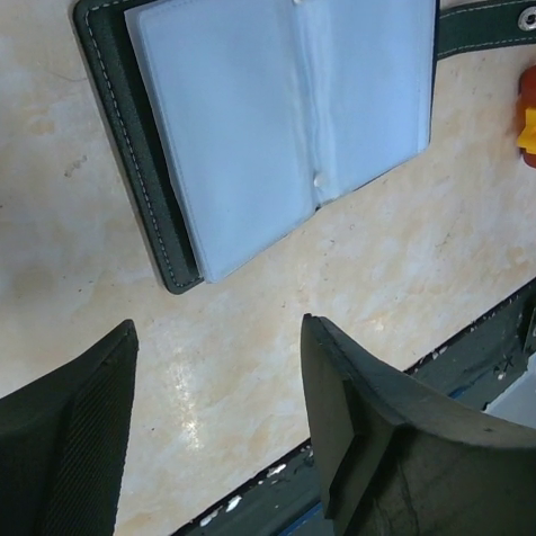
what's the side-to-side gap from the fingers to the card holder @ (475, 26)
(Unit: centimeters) It's 11.4 cm to the right.
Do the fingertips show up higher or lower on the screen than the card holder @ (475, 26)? The fingertips are lower in the picture.
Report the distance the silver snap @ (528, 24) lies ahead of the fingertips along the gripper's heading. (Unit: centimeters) The silver snap @ (528, 24) is 14.3 cm ahead.
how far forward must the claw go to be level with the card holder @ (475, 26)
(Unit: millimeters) 146 mm forward.
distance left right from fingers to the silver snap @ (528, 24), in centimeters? Just about 13.7 cm to the right.
